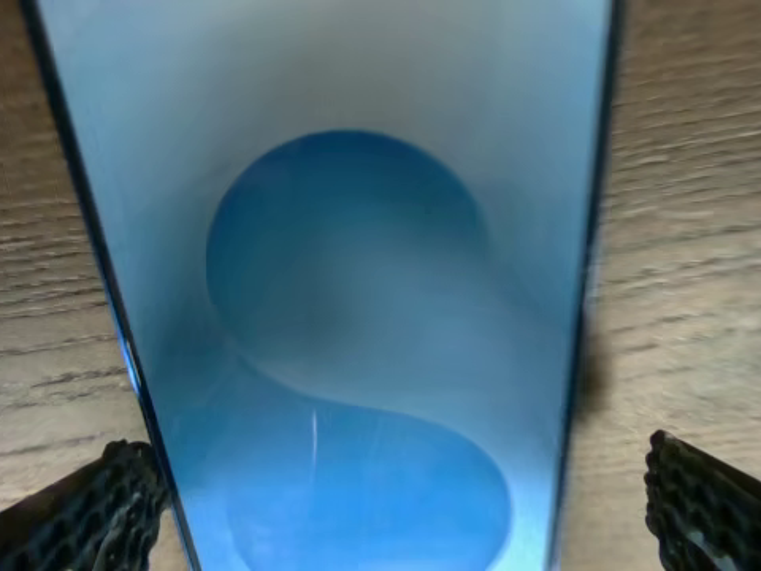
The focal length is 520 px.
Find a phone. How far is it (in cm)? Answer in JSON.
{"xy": [336, 151], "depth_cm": 7.9}
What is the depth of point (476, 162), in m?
0.081
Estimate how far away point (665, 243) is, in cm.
9.2
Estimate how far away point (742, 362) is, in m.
0.103
